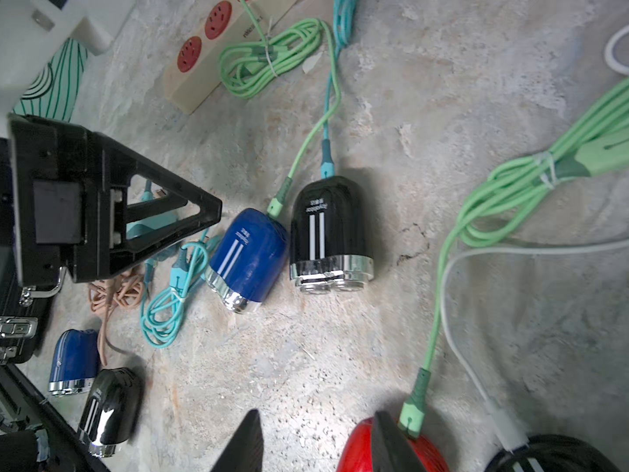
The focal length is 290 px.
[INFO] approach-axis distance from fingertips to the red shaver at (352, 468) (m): 0.030
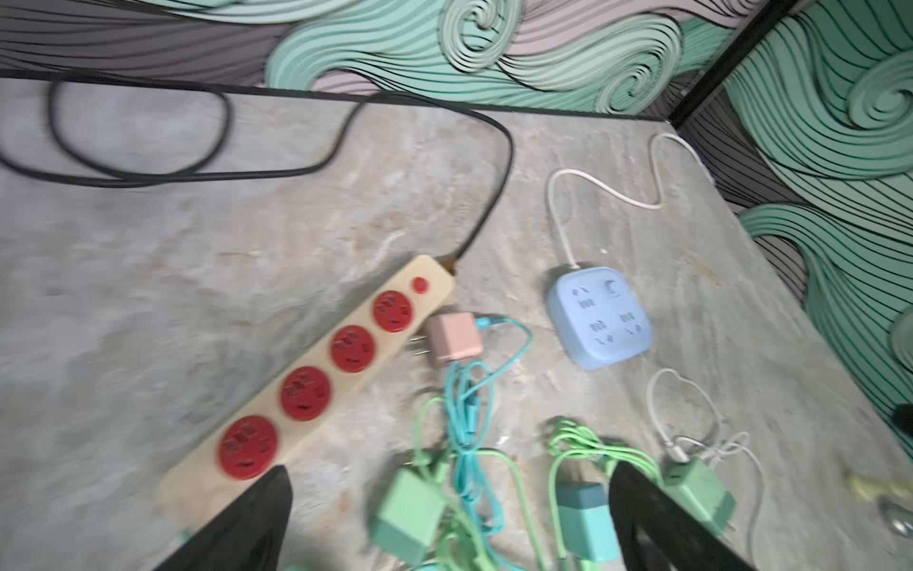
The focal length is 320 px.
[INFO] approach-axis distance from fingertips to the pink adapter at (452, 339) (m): 0.173
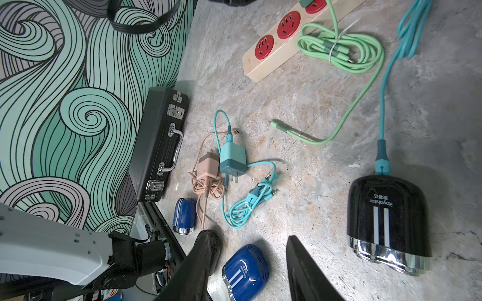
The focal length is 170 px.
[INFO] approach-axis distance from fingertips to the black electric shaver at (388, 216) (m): 0.041
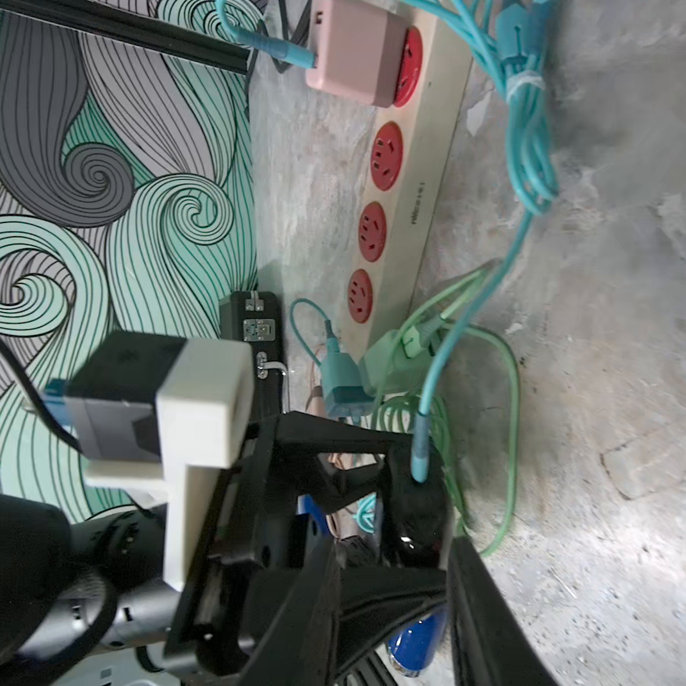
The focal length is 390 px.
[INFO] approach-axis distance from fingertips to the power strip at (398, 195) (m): 0.183
